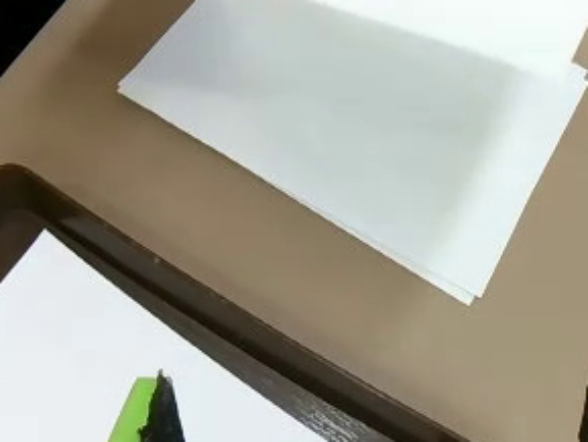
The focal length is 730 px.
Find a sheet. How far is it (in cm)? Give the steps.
Position in the image: (412, 139)
Opposite edges: (185, 14), (532, 188)
Span in the image = sqrt((532 - 185)^2 + (188 - 14)^2) = 388 px
Actual span ≈ 29.3 cm
Distance from the camera = focal length * actual span / span in the image = 730 * 29.3 / 388 = 55.1 cm
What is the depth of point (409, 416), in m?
0.420
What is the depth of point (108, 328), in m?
0.442
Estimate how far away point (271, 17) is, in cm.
55.8
